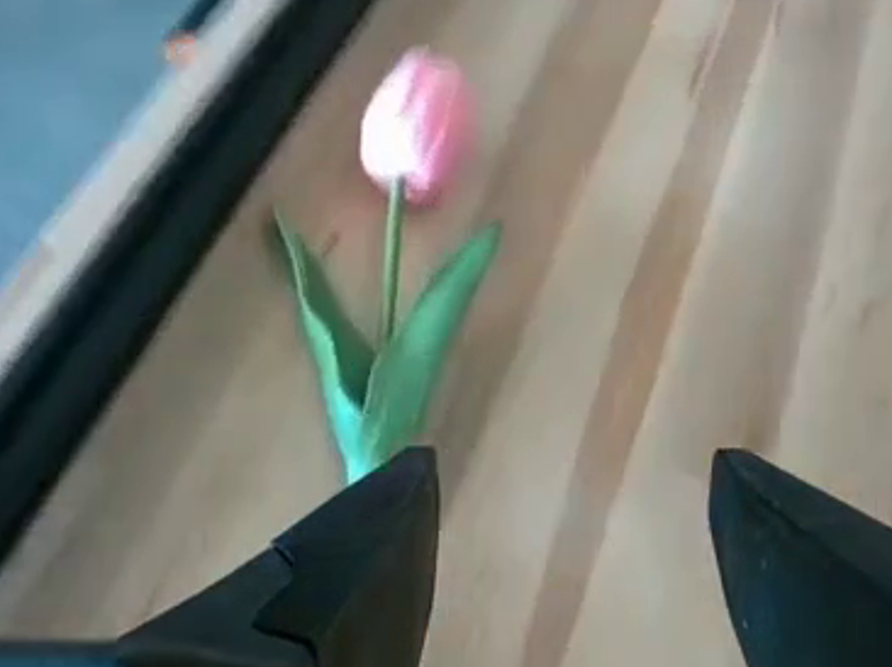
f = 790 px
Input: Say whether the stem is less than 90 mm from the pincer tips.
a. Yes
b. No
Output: b
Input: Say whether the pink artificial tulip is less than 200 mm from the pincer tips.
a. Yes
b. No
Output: a
